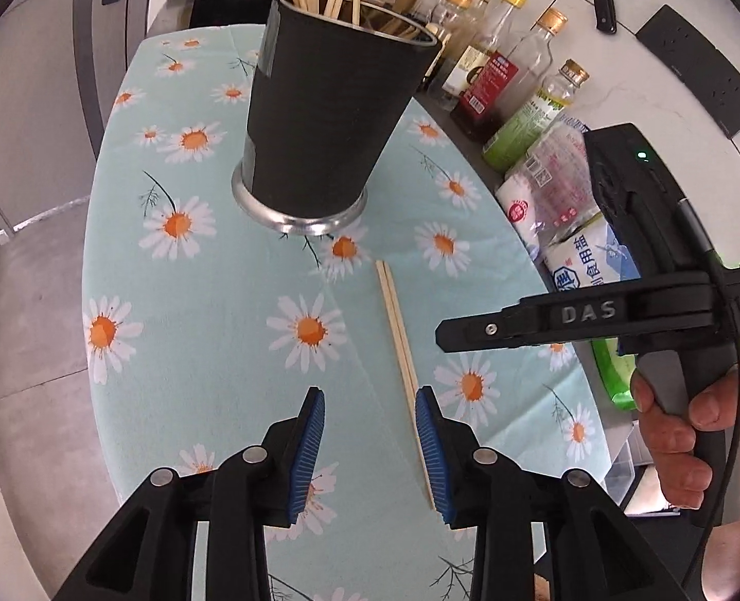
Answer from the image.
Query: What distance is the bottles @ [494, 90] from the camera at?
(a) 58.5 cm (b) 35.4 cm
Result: (b) 35.4 cm
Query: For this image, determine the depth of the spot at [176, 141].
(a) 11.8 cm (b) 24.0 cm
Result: (b) 24.0 cm
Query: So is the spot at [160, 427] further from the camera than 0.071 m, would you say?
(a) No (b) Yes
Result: (b) Yes
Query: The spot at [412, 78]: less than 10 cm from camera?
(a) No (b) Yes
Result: (a) No
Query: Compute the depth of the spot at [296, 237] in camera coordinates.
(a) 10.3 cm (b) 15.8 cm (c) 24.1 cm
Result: (c) 24.1 cm
